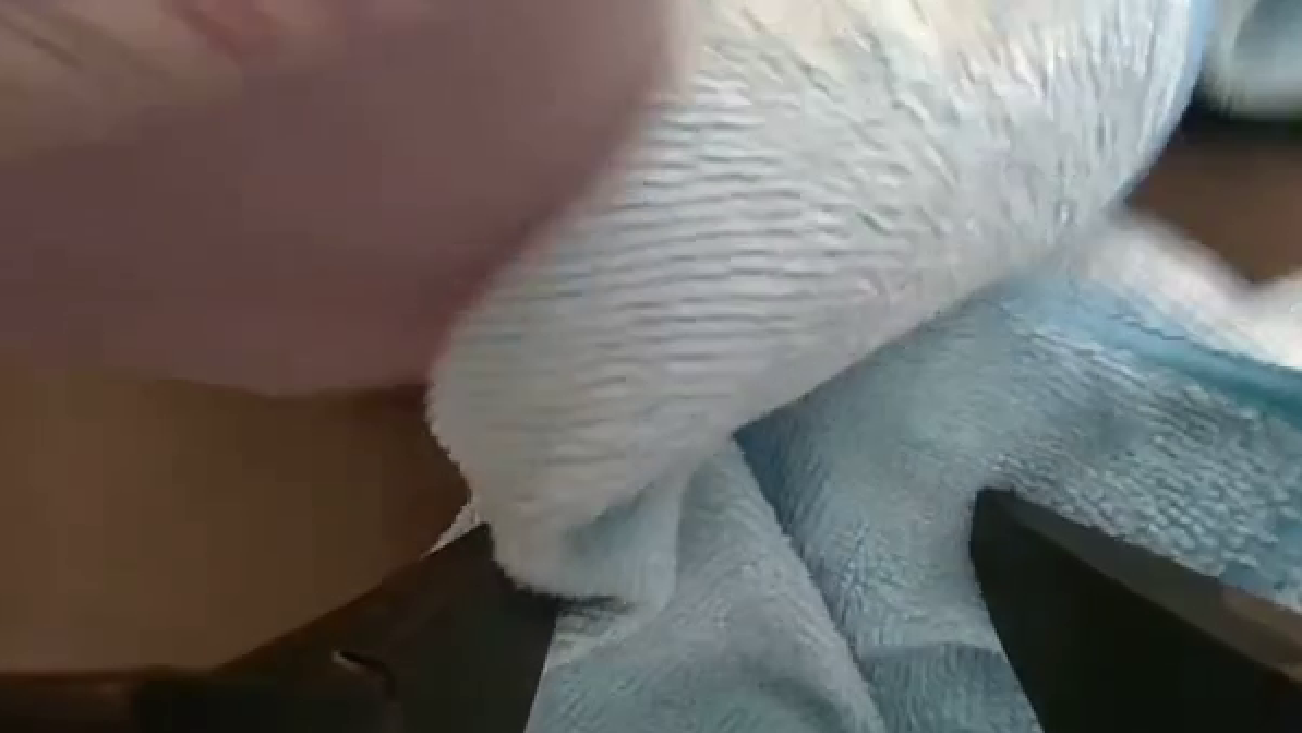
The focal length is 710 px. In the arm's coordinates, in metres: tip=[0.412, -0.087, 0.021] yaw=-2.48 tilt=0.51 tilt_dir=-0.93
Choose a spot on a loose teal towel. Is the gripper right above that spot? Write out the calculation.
Loose teal towel: at (914, 633)
Going straight down, the gripper lands at: (768, 519)
Error right in the image ≈ 0.021 m
Error up in the image ≈ -0.017 m
Image right, in the arm's axes = (cos(yaw), sin(yaw)) = (cos(-2.48), sin(-2.48)) = (-0.789, -0.614)
Image up, in the arm's axes = (-sin(yaw), cos(yaw)) = (0.614, -0.789)
Move = error right · image right + error up · image up = 0.021 · (-0.789, -0.614) + (-0.017) · (0.614, -0.789) = (-0.027, 0.001) m
Goal = tip + move = (0.412, -0.087) + (-0.027, 0.001) = (0.385, -0.086) m
Length of the move = √((-0.027)² + 0.001²) = 0.027 m
Lined up (within 0.02 m)? 0.027 ≥ 0.02, so no
